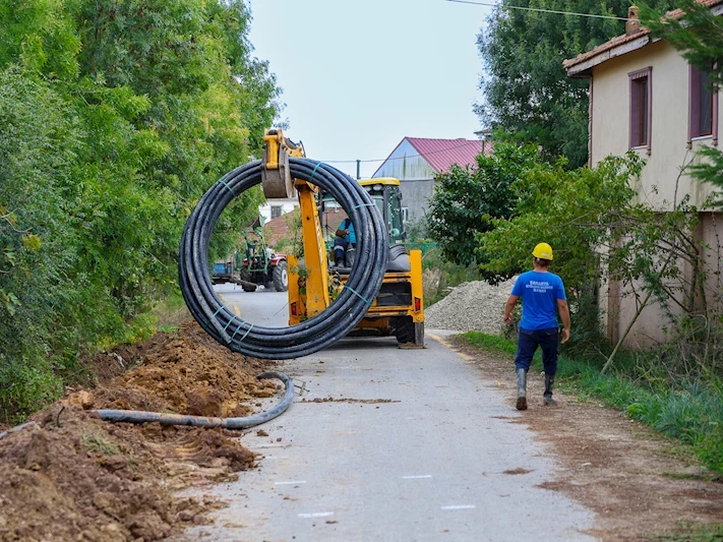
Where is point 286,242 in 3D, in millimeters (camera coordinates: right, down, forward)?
(-2046, -774, 28020)

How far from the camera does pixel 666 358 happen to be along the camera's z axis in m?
14.6

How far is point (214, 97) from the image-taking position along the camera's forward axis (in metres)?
25.3

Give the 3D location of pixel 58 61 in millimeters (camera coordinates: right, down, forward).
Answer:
(-4163, -2878, 14114)

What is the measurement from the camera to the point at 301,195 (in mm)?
15934

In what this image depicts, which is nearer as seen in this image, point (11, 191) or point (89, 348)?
point (11, 191)

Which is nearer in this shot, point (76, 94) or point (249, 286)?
point (76, 94)

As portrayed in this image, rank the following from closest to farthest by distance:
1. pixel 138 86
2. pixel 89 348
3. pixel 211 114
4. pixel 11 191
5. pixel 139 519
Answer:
pixel 139 519 < pixel 11 191 < pixel 89 348 < pixel 138 86 < pixel 211 114

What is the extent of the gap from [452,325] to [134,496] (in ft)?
70.5

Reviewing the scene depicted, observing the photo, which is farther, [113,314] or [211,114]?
[211,114]

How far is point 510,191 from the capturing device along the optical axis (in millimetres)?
21468

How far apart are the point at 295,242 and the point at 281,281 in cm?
2894

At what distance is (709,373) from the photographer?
11588mm

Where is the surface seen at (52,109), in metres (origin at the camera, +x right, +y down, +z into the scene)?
(-3.46, -1.81, 11.49)

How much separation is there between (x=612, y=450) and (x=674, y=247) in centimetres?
608

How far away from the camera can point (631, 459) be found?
8.62m

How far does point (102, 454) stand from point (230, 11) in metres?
27.1

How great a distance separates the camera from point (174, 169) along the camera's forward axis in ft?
69.6

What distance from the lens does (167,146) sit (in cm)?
1786

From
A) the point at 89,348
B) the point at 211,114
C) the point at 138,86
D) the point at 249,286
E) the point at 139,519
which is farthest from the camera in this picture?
the point at 249,286

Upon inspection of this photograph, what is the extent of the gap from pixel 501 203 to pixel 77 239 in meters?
11.2

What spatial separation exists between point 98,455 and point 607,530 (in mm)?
3477

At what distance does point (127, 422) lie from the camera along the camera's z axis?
930cm
